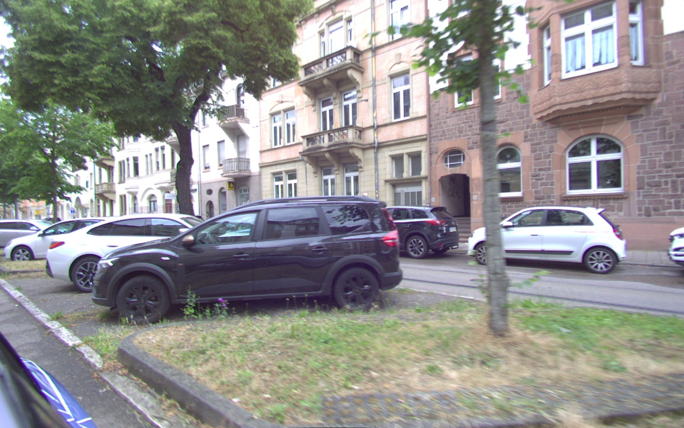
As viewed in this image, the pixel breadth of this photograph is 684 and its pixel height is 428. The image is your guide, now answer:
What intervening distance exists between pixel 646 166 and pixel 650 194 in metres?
0.85

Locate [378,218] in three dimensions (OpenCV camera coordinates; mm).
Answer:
(602, 75, 5113)

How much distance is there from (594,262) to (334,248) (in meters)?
6.69

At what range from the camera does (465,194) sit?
58.5ft

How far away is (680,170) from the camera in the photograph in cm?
1035

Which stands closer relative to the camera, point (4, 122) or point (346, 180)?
point (4, 122)

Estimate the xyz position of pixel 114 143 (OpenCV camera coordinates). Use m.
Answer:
(-9.06, -2.73, 14.50)

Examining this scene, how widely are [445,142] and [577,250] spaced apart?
7.77 meters

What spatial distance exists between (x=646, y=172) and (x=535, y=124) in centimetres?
357

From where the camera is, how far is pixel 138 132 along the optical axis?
35.9 feet

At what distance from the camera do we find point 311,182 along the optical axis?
2007 cm

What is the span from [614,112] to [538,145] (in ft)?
7.44

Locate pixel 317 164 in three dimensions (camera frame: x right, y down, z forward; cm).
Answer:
(-105, -262, 1971)

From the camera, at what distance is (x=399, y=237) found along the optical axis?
202 inches

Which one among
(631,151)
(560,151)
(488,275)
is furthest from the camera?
(631,151)

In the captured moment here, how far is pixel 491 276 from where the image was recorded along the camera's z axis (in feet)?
30.5

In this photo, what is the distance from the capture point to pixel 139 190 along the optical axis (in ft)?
120

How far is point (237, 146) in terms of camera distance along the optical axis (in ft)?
81.9

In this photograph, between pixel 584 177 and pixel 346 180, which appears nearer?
pixel 584 177

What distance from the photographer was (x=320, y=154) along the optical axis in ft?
61.7

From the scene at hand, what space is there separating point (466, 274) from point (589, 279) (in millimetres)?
2355

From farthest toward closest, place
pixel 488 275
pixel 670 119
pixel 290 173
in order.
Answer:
pixel 290 173
pixel 670 119
pixel 488 275
